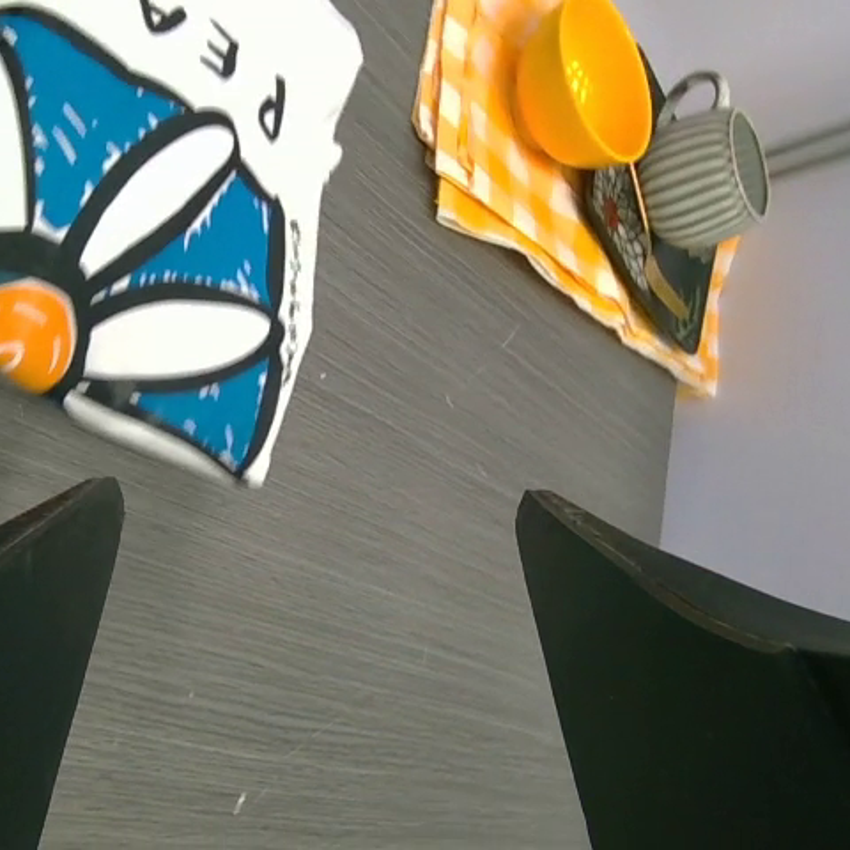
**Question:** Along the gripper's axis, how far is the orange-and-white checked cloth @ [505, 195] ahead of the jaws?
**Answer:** 30.2 centimetres.

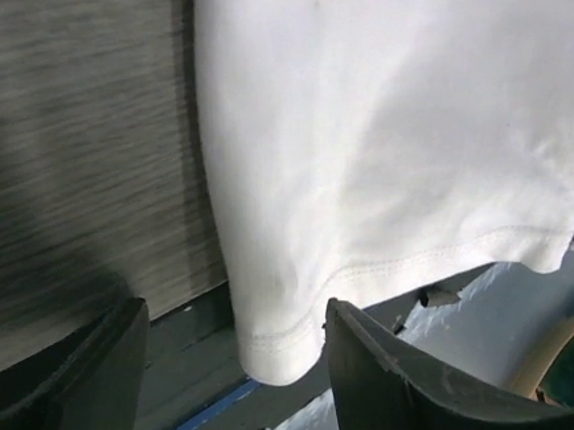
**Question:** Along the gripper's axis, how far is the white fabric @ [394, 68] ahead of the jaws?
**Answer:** 6.3 centimetres.

